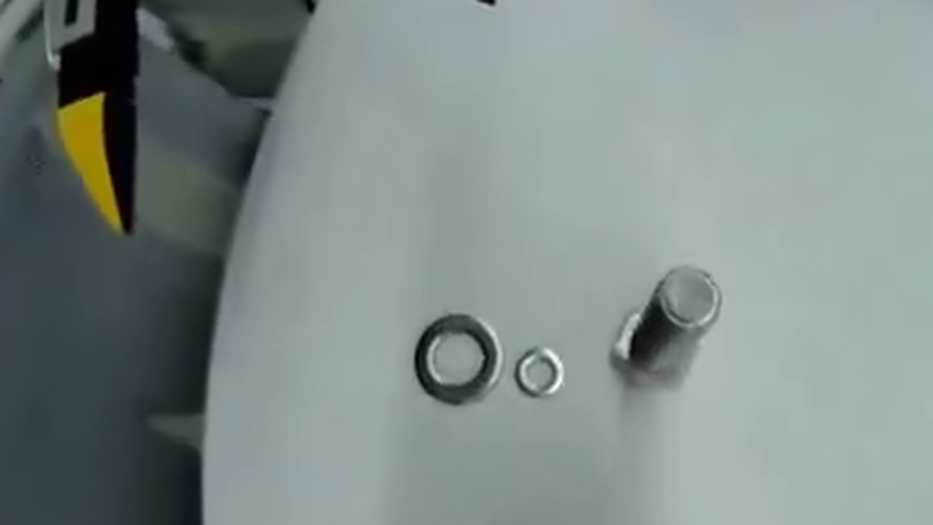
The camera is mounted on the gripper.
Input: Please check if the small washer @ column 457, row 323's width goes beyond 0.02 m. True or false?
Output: True.
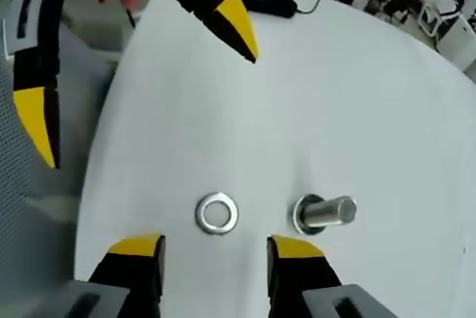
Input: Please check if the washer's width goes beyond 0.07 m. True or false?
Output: False.
